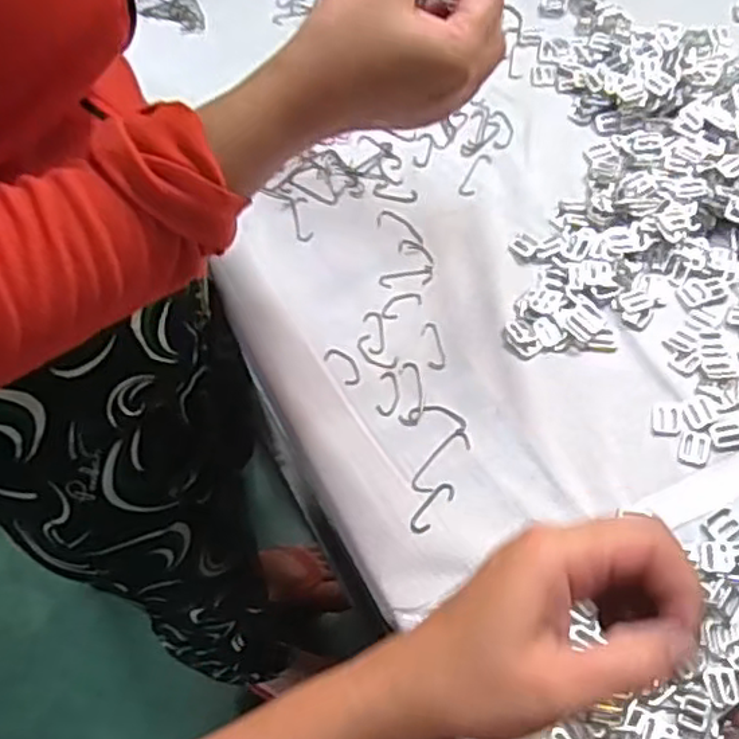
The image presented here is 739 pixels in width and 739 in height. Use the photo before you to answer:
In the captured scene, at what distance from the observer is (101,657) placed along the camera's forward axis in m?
1.324

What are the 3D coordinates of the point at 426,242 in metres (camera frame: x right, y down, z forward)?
(0.045, -0.088, 0.597)

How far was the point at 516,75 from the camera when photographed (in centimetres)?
69.0

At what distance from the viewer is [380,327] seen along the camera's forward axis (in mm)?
559

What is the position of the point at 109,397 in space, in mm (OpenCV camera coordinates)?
(-160, 22, 504)

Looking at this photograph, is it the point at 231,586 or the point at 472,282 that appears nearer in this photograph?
the point at 472,282

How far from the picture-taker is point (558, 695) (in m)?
0.228

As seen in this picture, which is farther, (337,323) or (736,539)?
(337,323)

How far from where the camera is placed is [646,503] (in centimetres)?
46.5

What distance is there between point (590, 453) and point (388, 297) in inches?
7.21

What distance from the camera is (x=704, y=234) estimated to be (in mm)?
572

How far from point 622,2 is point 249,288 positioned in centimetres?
42.6

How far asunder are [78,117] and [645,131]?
41.4 cm

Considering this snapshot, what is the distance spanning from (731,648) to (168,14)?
2.251 ft

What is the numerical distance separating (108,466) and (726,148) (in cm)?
50.6

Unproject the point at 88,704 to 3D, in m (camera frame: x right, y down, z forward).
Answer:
(-0.482, 0.582, 1.298)

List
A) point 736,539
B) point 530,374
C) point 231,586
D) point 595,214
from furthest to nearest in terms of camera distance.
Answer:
1. point 231,586
2. point 595,214
3. point 530,374
4. point 736,539

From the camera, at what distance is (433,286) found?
1.880 feet

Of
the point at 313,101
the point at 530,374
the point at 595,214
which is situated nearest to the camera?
the point at 313,101

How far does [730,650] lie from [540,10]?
565 mm

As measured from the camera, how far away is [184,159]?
35.5cm

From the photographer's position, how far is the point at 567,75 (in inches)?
26.73

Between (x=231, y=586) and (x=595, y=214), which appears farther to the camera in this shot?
(x=231, y=586)
